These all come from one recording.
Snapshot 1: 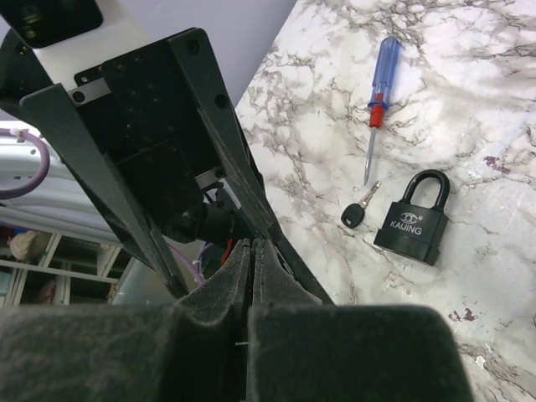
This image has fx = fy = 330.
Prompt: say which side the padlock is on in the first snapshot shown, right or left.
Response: right

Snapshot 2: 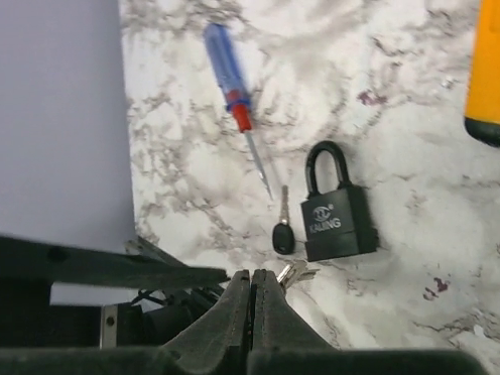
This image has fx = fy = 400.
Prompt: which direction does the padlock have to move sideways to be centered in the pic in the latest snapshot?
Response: left

